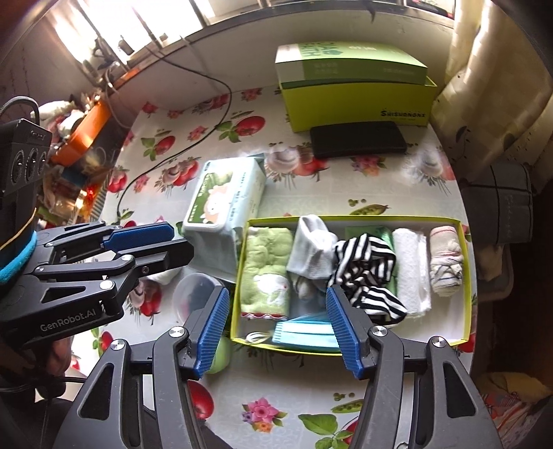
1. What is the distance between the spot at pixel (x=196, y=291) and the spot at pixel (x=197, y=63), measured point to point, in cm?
As the crow flies, the spot at pixel (x=196, y=291) to the spot at pixel (x=197, y=63) is 51.6 centimetres.
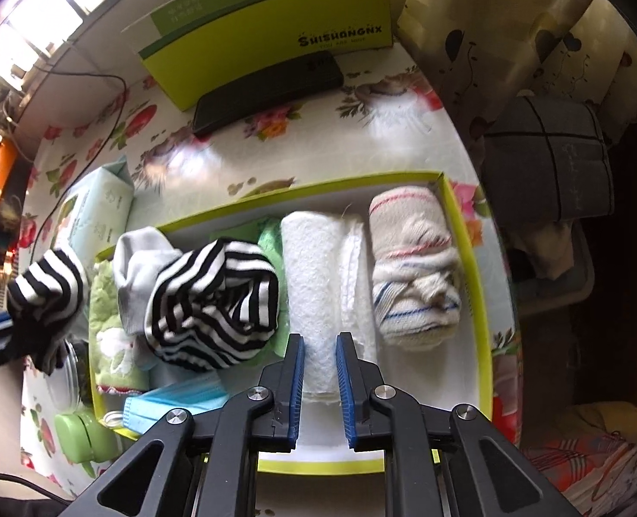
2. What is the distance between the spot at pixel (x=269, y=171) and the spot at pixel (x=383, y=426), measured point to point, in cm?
As the crow flies, the spot at pixel (x=269, y=171) to the spot at pixel (x=383, y=426) is 18.8 centimetres.
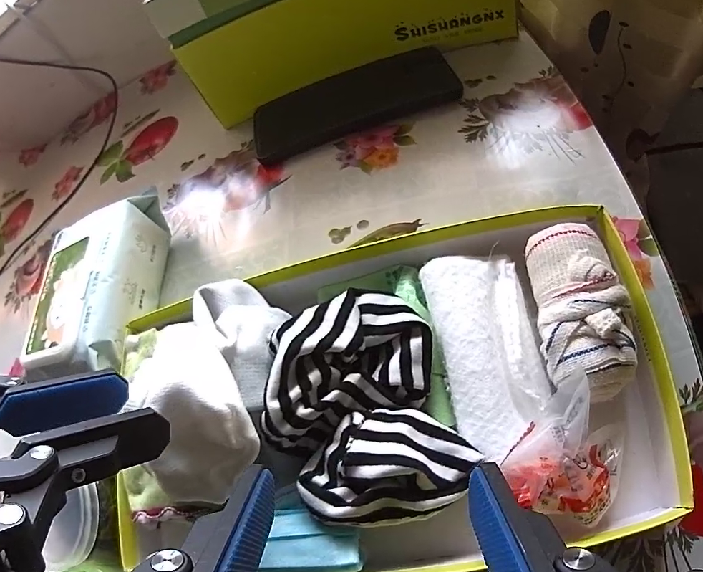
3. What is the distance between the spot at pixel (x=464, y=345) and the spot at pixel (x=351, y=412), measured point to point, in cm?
As the crow flies, the spot at pixel (x=464, y=345) to the spot at pixel (x=351, y=412) is 5.7 centimetres.
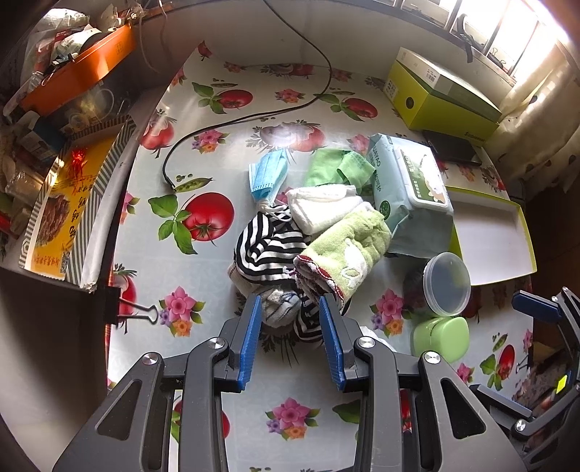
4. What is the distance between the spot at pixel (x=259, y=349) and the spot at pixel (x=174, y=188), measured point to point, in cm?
As the crow flies, the spot at pixel (x=259, y=349) to the spot at pixel (x=174, y=188) is 22.9 centimetres.
